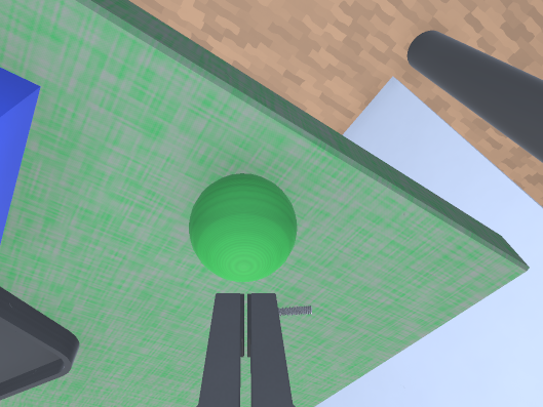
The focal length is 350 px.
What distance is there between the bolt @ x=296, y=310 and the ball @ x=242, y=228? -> 101 millimeters.
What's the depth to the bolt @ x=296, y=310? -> 203 millimeters.
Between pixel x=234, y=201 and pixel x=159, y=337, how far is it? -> 141 millimeters.
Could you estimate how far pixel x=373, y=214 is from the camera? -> 171 millimeters.
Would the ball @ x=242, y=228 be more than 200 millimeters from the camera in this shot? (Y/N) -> N.
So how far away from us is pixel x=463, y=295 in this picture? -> 214 millimeters.
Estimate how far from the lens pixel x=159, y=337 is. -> 220 millimeters.
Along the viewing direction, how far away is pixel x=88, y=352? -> 224 millimeters.
